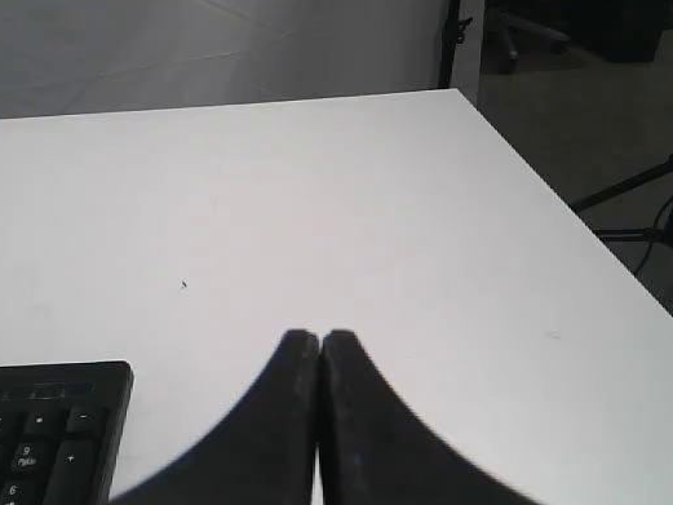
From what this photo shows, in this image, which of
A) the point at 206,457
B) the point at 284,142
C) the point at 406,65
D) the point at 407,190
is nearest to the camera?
the point at 206,457

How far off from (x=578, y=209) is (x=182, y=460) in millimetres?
1386

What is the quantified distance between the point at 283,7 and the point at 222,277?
0.708m

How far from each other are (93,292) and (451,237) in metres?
0.255

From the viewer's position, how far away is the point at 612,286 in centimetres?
43.2

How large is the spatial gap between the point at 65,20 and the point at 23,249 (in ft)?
2.077

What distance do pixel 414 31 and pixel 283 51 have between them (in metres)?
0.224

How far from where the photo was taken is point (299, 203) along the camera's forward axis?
511 millimetres

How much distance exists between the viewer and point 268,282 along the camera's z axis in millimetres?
427

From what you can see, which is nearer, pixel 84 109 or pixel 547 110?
pixel 84 109

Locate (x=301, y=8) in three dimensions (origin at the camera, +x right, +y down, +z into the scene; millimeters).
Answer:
(-56, -394, 1016)

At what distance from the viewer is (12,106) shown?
99.3cm

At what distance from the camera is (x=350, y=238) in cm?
47.1

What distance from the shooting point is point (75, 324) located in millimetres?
390

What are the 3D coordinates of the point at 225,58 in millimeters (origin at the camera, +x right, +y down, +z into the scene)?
(-183, -319, 1034)

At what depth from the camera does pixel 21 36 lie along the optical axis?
37.22 inches

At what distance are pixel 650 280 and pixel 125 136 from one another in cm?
134.3

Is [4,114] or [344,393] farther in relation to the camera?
[4,114]

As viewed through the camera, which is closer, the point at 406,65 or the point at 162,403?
the point at 162,403

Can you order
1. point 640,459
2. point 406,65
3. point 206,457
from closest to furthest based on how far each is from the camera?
point 206,457 → point 640,459 → point 406,65

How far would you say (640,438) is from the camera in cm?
33.0

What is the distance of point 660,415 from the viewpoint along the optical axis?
1.124ft

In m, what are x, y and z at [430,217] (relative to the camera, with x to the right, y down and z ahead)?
(0.073, -0.027, 0.496)
